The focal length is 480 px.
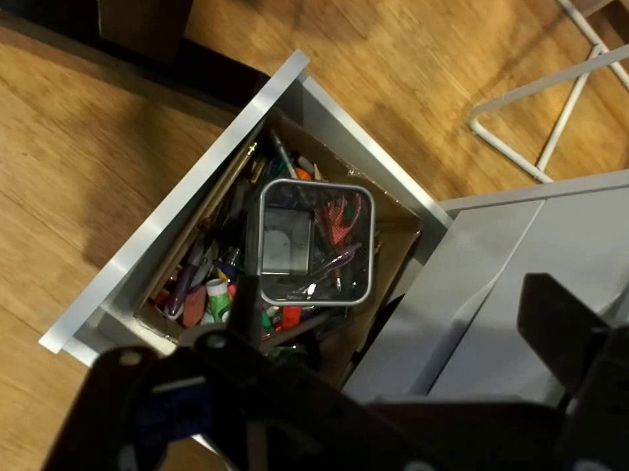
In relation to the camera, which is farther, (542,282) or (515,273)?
(515,273)

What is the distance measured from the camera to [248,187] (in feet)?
1.60

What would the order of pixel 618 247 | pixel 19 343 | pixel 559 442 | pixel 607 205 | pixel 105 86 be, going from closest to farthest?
pixel 559 442 < pixel 618 247 < pixel 607 205 < pixel 19 343 < pixel 105 86

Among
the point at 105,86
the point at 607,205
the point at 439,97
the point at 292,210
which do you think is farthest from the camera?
the point at 439,97

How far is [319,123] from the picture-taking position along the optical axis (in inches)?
19.35

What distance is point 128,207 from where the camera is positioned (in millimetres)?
819

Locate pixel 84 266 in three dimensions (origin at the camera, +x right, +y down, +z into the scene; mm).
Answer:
(-384, 52, 789)

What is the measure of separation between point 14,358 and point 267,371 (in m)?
0.82

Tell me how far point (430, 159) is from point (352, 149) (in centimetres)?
62.4

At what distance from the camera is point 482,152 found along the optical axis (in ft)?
3.71

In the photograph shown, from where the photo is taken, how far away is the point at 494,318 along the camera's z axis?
345 mm

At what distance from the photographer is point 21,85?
2.490ft

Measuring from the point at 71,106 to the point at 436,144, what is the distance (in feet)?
2.42

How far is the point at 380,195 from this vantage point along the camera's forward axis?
0.51 metres

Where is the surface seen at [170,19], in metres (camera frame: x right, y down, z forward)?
(-0.174, -0.261, 0.577)

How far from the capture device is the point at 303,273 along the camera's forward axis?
495mm

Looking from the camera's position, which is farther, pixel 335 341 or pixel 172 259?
pixel 335 341

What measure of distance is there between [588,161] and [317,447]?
1.40 meters

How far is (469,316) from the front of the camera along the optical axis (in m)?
0.37

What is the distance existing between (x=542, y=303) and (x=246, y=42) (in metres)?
0.89

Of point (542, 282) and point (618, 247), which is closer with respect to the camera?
point (542, 282)

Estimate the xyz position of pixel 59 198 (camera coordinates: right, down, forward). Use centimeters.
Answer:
(-41.8, -6.1, 77.7)

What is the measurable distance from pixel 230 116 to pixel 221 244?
49.4 centimetres
